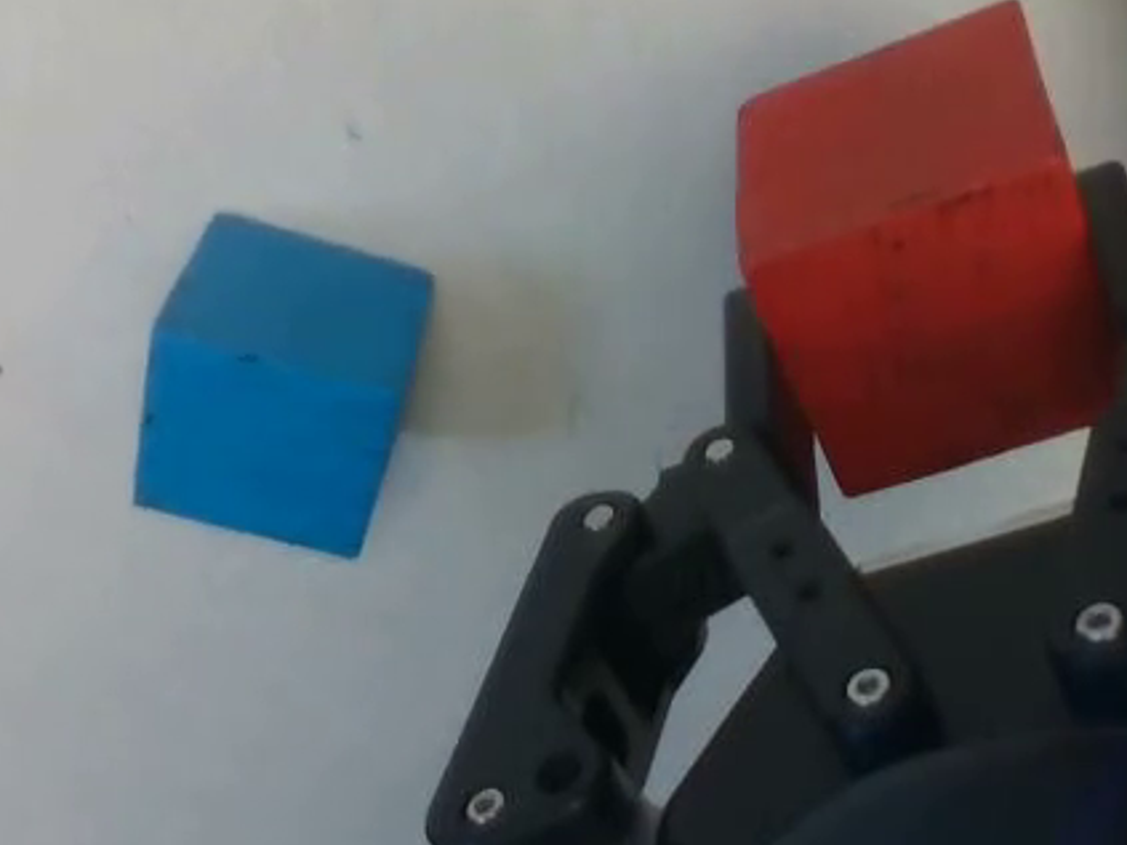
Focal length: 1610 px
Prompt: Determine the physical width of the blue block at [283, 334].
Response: 2.0 inches

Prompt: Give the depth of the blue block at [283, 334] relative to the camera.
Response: 13.2 inches

